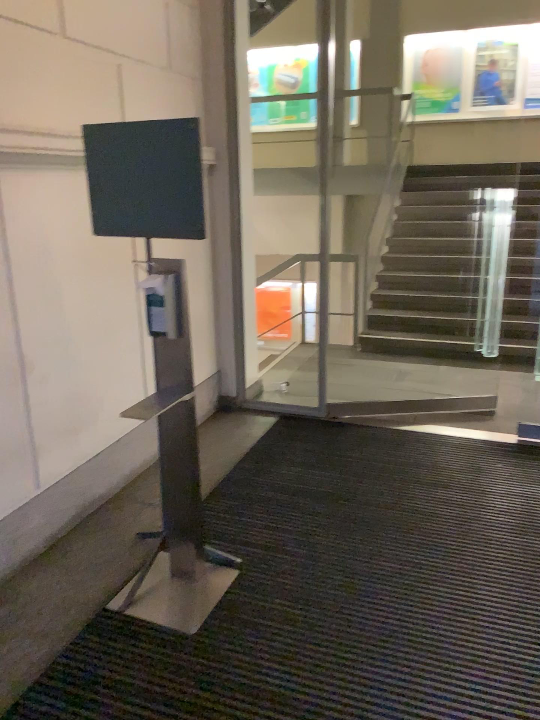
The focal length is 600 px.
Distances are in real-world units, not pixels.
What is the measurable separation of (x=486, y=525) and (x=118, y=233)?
7.02 feet

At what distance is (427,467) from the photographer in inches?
137

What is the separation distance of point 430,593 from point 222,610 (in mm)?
833

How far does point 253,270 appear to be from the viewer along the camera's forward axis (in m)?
4.50

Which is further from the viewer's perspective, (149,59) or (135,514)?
(149,59)

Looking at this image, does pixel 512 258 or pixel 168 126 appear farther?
pixel 512 258

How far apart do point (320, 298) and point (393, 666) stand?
8.07 feet

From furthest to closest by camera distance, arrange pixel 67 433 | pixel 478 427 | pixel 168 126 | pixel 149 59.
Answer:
pixel 478 427
pixel 149 59
pixel 67 433
pixel 168 126

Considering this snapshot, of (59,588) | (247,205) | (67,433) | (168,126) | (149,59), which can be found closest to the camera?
(168,126)

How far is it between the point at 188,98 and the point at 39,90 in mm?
1360

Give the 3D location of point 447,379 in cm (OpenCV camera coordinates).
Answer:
(129, 20, 433)

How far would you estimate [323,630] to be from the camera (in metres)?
2.21

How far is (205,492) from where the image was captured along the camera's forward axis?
3193mm

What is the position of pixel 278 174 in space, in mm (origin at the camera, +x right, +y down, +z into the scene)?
(67, -1242, 4176)

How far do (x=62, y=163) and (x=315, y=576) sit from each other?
2.06 meters

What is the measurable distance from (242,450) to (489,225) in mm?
2216

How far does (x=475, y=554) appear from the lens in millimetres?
2645

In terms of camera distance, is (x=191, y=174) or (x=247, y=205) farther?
(x=247, y=205)

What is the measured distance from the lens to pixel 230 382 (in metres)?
4.45

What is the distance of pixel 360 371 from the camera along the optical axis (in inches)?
176

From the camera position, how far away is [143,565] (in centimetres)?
254

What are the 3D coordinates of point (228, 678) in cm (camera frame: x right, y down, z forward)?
(-14, 109, 200)

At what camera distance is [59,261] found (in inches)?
104
